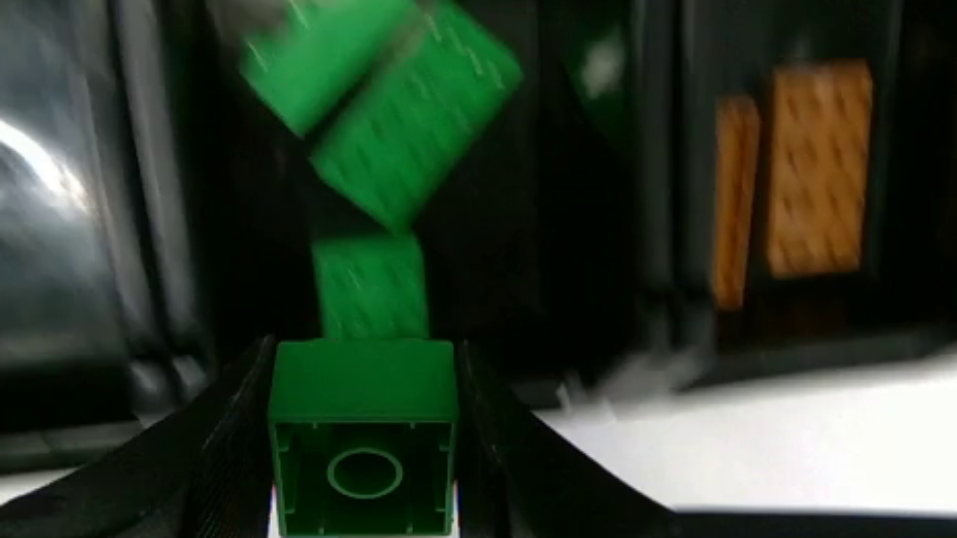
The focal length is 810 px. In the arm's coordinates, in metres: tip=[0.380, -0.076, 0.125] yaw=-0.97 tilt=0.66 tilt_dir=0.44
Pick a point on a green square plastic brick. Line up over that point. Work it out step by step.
Green square plastic brick: at (370, 277)
Going straight down, the gripper lands at: (369, 356)
Gap right in the image ~ 0.008 m
Gap up in the image ~ -0.010 m (measured in the arm's xy plane; from this camera angle, the point appears above the landing spot)
Image right, in the arm's axes = (cos(yaw), sin(yaw)) = (cos(-0.97), sin(-0.97)) = (0.565, -0.825)
Image up, in the arm's axes = (-sin(yaw), cos(yaw)) = (0.825, 0.565)
Move = gap right * image right + gap up * image up = 0.008 * (0.565, -0.825) + (-0.010) * (0.825, 0.565) = (-0.004, -0.012) m
New position = tip + move = (0.380, -0.076) + (-0.004, -0.012) = (0.376, -0.088) m
Distance to move = sqrt((-0.004)**2 + (-0.012)**2) = 0.013 m
Lined up before the move (within 0.02 m)? 0.013 < 0.02, so yes
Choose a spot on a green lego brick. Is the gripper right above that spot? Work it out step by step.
Green lego brick: at (359, 411)
Going straight down, the gripper lands at: (369, 356)
Gap right in the image ~ -0.003 m
Gap up in the image ~ -0.001 m
Image right, in the arm's axes = (cos(yaw), sin(yaw)) = (cos(-0.97), sin(-0.97)) = (0.565, -0.825)
Image up, in the arm's axes = (-sin(yaw), cos(yaw)) = (0.825, 0.565)
Move = gap right * image right + gap up * image up = -0.003 * (0.565, -0.825) + (-0.001) * (0.825, 0.565) = (-0.003, 0.002) m
New position = tip + move = (0.380, -0.076) + (-0.003, 0.002) = (0.377, -0.074) m
Distance to move = sqrt((-0.003)**2 + 0.002**2) = 0.004 m
Lined up (within 0.02 m)? 0.004 < 0.02, so yes
